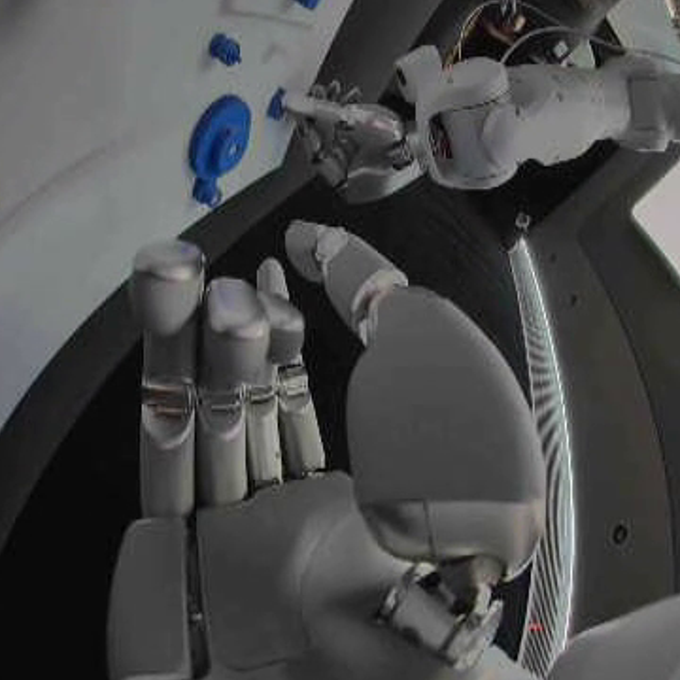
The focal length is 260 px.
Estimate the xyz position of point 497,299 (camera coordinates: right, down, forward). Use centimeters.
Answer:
(128.1, -25.2, 184.0)

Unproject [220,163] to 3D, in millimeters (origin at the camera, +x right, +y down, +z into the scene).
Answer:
(-92, -109, 164)

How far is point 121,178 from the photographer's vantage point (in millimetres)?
105

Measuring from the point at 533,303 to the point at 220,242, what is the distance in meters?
2.765

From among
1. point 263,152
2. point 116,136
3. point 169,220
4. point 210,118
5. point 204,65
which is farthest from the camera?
point 263,152

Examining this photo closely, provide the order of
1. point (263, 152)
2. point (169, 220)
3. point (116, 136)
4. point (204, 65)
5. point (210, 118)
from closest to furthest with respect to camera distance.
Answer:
1. point (116, 136)
2. point (204, 65)
3. point (210, 118)
4. point (169, 220)
5. point (263, 152)

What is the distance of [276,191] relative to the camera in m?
0.407

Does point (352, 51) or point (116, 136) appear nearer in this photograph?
point (116, 136)

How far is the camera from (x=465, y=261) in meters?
1.677

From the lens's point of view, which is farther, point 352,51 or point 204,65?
point 352,51

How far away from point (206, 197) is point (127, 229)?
7.3 centimetres

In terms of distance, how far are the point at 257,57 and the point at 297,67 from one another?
0.074 m

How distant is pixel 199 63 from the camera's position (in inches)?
4.04

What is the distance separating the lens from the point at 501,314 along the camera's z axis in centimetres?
178.8

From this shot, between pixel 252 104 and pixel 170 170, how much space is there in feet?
0.299

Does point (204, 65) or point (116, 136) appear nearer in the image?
point (116, 136)

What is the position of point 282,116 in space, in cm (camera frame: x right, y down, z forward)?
(-6.2, -19.9, 23.6)

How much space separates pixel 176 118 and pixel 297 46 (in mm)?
134

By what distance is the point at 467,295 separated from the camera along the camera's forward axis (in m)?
1.494

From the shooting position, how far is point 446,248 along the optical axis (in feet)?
5.113

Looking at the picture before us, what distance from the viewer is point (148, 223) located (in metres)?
0.154

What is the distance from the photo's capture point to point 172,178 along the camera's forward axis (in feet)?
0.493

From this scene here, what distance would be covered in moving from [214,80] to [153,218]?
95mm
